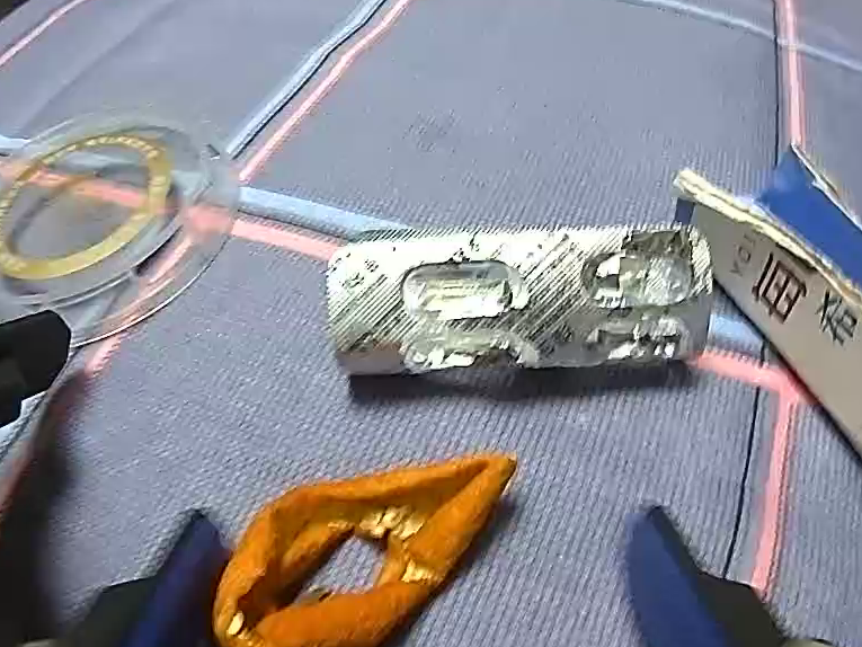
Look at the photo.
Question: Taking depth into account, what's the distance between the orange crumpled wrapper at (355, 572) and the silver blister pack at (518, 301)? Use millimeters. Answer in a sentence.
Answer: The orange crumpled wrapper at (355, 572) and the silver blister pack at (518, 301) sit about 58 mm from each other.

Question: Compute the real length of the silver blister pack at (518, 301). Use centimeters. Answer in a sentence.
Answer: At full length, the silver blister pack at (518, 301) measures close to 7.5 cm.

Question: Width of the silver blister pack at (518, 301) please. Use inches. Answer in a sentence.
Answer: Width-wise, the silver blister pack at (518, 301) comes in at 1.0 in.

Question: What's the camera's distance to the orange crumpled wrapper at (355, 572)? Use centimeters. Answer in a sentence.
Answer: In this image, the depth of the orange crumpled wrapper at (355, 572) is roughly 12.1 cm.

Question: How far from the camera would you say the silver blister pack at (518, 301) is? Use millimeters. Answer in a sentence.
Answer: Relative to the camera, the silver blister pack at (518, 301) sits at a depth of 128 mm.

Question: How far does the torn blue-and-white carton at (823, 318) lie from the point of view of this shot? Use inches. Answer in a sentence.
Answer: From where the picture was taken, the torn blue-and-white carton at (823, 318) is about 5.0 in away.

